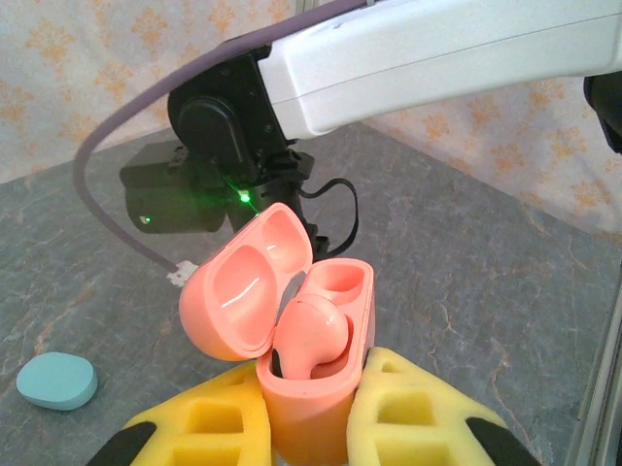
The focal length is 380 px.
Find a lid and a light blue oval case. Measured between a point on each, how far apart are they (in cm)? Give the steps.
Lid: at (243, 291), depth ~ 8.2 cm
Light blue oval case: at (56, 380), depth ~ 31.4 cm
Offset in the image plane ~ 22.2 cm
Depth offset = 31.4 - 8.2 = 23.2 cm
Distance = sqrt(offset in the image plane**2 + depth offset**2) = sqrt(22.2**2 + 23.2**2) = 32.1 cm
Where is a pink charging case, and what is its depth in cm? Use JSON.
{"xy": [303, 413], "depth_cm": 6.9}
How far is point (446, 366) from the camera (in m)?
0.396
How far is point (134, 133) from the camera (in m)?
0.644
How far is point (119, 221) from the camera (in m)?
0.490
